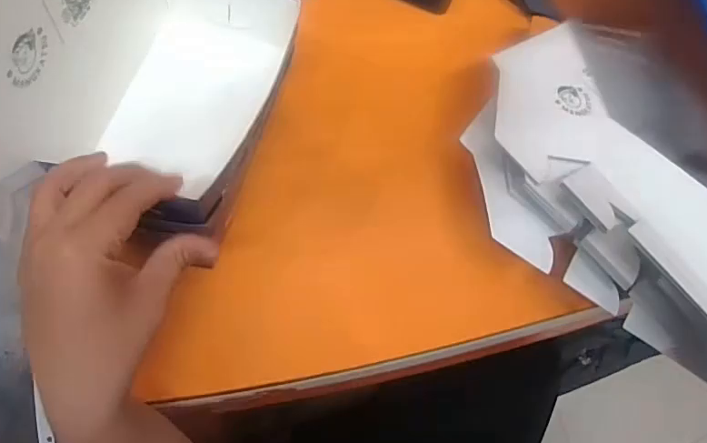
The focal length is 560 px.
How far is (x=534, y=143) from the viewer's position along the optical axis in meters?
0.41

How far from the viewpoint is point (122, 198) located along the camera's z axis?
271 millimetres

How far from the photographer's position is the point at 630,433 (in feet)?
3.62

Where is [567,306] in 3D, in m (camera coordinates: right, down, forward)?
(0.167, 0.068, 0.415)

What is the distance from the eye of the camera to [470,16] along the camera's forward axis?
1.838 ft

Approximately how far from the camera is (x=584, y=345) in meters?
1.08

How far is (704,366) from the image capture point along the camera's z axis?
0.36 m

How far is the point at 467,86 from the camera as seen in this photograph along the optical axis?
51.3cm

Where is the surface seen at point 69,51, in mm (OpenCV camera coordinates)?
(-181, -104, 311)

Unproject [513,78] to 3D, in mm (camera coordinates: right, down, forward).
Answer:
(132, -116, 438)

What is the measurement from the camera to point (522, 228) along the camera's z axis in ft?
1.29

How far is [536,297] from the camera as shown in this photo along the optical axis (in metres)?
0.42
